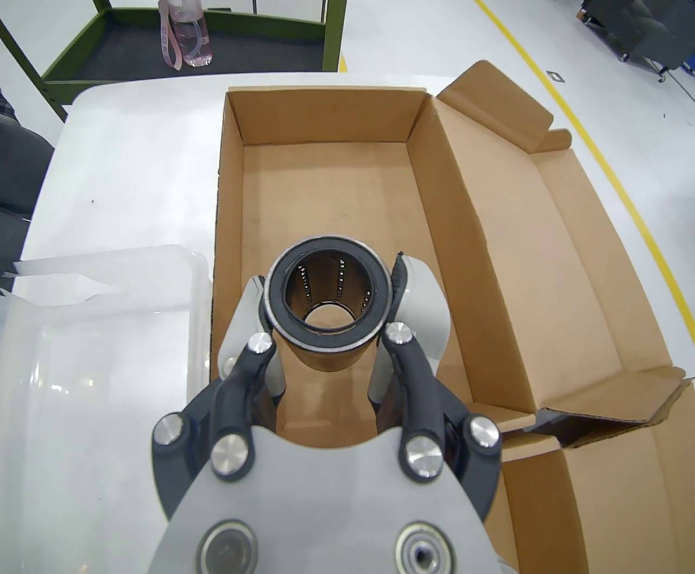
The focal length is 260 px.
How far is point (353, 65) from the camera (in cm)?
136.7
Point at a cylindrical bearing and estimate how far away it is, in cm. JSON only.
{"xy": [324, 335], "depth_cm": 10.0}
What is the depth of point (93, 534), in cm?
17.1
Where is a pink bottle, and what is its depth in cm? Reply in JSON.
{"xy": [185, 33], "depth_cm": 57.9}
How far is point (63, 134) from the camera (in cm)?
29.8
